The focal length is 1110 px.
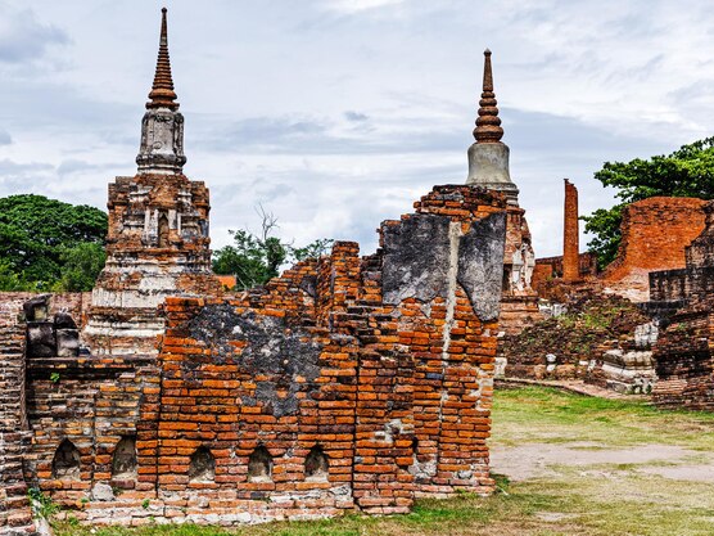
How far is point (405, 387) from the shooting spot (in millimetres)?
8213

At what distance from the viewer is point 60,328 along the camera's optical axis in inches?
350

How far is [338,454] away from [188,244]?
17.8m

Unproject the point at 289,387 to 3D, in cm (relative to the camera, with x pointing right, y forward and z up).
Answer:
(-48, 781, -84)

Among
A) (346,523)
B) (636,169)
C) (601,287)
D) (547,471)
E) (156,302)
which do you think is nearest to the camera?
(346,523)

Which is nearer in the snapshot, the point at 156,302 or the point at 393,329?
the point at 393,329

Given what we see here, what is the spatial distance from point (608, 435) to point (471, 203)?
4997 millimetres

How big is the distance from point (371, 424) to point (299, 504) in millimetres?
786

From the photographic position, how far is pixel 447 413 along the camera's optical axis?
8676 millimetres

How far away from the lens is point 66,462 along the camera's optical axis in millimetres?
7516

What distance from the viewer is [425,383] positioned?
339 inches

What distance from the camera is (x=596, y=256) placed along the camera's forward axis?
130 feet

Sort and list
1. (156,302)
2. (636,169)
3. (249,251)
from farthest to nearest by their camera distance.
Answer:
(249,251)
(636,169)
(156,302)

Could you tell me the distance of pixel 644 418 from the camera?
47.0 ft

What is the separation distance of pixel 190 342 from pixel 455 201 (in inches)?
96.8

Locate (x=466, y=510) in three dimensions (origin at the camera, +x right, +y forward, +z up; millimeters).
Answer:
(788, 7954, -1743)

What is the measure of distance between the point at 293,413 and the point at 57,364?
1.70 m

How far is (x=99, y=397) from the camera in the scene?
24.9 feet

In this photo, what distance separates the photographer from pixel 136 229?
25.2 meters

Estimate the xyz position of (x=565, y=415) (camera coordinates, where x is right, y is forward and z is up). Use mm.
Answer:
(2873, 15259, -2034)

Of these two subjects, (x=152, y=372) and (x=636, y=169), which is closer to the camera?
(x=152, y=372)

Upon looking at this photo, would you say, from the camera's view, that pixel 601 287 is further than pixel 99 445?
Yes

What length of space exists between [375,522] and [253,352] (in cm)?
144
